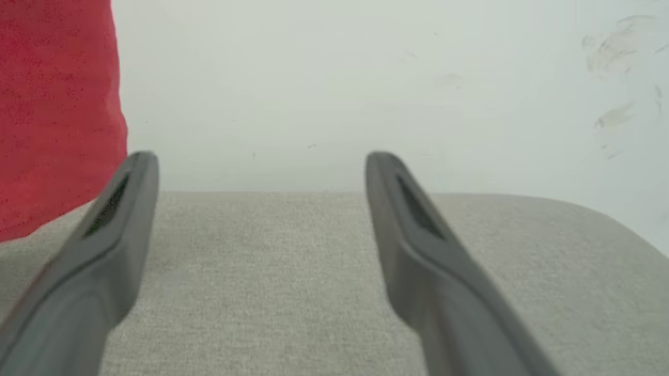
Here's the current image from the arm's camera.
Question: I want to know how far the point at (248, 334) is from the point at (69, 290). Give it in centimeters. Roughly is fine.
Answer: 25cm

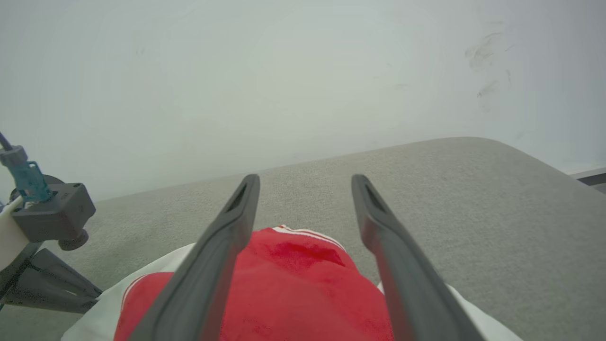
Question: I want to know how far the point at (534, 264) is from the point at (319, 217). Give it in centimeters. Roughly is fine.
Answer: 20cm

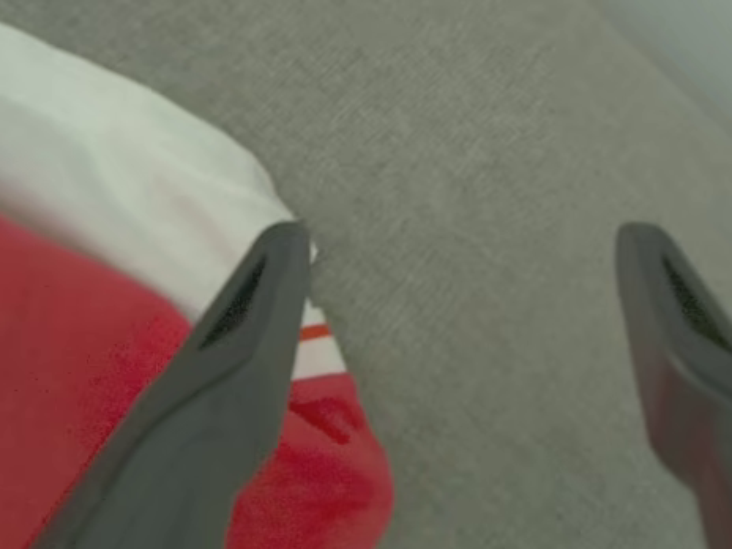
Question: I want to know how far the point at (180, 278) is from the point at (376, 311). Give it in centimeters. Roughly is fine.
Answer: 6cm

